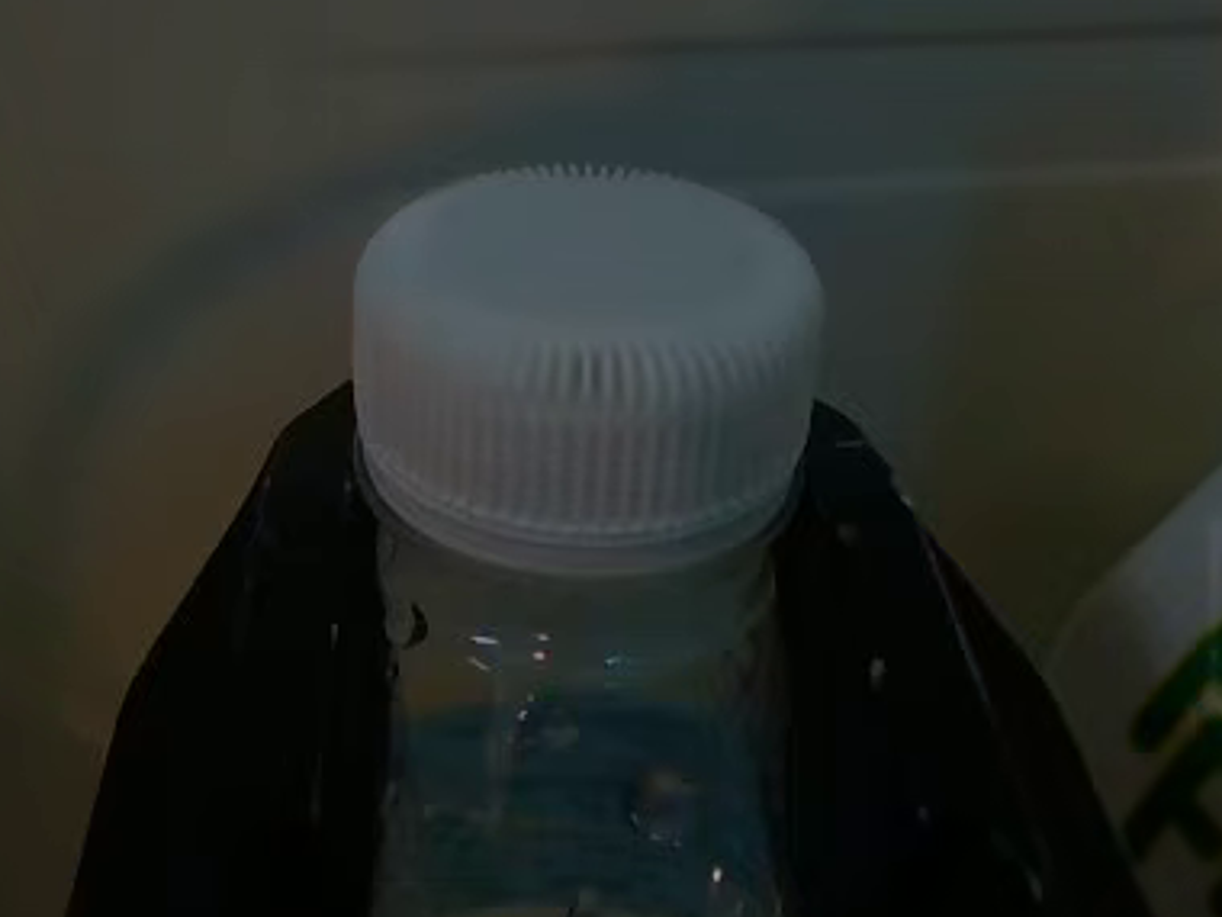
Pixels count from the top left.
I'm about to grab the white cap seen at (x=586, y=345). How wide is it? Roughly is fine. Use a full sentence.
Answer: The white cap seen at (x=586, y=345) has a width of 1 in.
